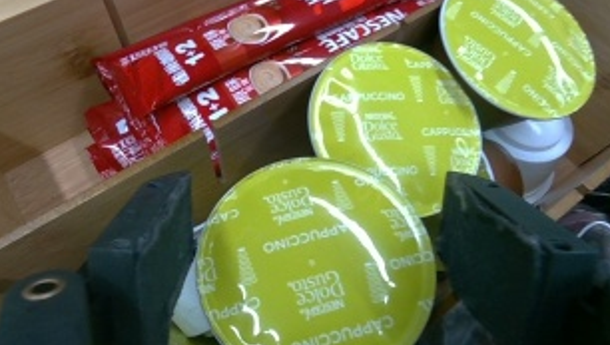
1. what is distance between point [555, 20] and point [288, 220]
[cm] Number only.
11.4
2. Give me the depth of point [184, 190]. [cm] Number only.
8.6
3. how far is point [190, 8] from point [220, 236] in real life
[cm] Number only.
11.0
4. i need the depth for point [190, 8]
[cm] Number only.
16.5
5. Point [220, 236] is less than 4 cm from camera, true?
no
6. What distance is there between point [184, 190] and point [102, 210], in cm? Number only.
3.7
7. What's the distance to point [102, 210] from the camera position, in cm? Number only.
10.9
